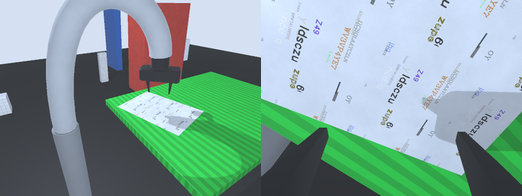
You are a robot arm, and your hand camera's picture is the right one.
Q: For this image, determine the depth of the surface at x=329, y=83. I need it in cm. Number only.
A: 18.7
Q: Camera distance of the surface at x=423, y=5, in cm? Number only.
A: 15.5
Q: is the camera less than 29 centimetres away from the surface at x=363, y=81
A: Yes.
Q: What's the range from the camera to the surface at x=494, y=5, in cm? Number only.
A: 15.5
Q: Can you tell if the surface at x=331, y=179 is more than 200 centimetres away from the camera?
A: No.
